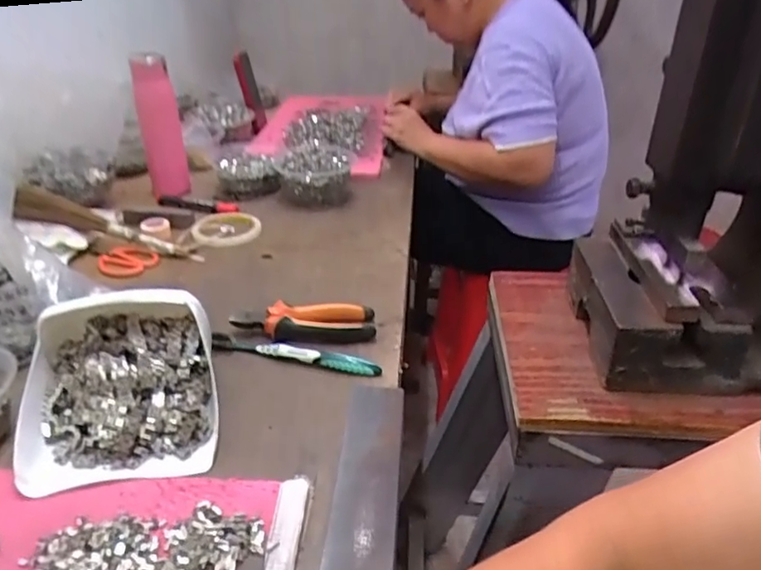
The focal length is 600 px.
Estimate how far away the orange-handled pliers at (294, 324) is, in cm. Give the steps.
Edges: (228, 319), (375, 325)
True span parallel to the image plane ≈ 15.7 cm
Apparent span = √((375 − 228)² + (325 − 319)²) = 147 px
Distance = focal length × true span ÷ apparent span = 600 × 15.7 ÷ 147 = 64.1 cm
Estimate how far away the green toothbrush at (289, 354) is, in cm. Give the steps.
Edges: (212, 338), (382, 370)
True span parallel to the image plane ≈ 17.5 cm
Apparent span = √((382 − 212)² + (370 − 338)²) = 173 px
Distance = focal length × true span ÷ apparent span = 600 × 17.5 ÷ 173 = 60.7 cm
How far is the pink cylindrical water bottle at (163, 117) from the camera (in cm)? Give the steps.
Edges: (146, 52), (173, 196)
True span parallel to the image plane ≈ 24.1 cm
Apparent span = √((173 − 146)² + (196 − 52)²) = 147 px
Distance = focal length × true span ÷ apparent span = 600 × 24.1 ÷ 147 = 98.4 cm
